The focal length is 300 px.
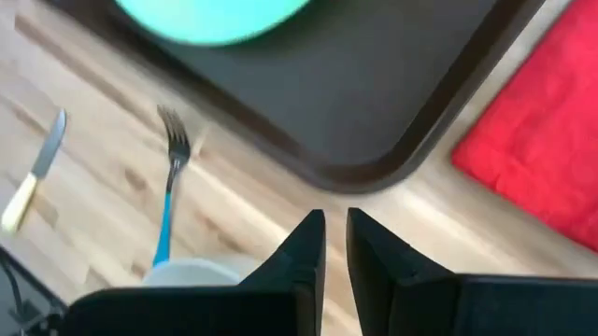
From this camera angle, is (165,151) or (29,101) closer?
(165,151)

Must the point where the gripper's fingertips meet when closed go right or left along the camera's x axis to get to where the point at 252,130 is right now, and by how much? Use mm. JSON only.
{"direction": "left", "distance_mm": 57}

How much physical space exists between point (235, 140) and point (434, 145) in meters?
0.171

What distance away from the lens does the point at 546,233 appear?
216 millimetres

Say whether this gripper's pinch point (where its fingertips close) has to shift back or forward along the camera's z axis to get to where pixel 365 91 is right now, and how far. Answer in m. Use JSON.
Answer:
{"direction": "forward", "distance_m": 0.127}

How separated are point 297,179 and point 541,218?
0.603 ft

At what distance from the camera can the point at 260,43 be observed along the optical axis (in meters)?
0.257

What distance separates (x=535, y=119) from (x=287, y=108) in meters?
0.181

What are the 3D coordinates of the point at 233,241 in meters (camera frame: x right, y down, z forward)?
(-0.073, 0.074, 0.307)

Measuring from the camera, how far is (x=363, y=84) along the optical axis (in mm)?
236

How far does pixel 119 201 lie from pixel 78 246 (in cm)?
10.8

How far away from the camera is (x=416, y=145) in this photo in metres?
0.216

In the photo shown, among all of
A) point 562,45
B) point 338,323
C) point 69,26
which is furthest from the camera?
point 69,26

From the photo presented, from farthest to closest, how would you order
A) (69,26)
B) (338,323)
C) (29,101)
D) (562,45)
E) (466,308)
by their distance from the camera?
(29,101), (69,26), (338,323), (562,45), (466,308)

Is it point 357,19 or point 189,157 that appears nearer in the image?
point 357,19

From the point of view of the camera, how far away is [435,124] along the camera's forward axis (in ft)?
0.681

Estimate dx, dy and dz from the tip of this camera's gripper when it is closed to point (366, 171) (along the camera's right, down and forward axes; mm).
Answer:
(39, -17, 134)

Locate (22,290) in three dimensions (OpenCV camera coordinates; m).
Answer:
(-0.421, 0.182, 0.447)

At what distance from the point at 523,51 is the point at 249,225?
10.20 inches

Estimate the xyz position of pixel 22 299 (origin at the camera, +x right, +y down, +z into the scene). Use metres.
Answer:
(-0.424, 0.196, 0.451)

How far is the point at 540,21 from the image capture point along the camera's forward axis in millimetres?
194

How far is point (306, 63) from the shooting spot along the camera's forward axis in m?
0.247

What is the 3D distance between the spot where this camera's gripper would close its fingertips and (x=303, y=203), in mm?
165

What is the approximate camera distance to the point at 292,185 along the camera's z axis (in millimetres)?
273

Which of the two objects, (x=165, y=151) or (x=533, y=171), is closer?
(x=533, y=171)

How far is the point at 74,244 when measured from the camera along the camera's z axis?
39.0 centimetres

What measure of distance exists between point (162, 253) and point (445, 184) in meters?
0.302
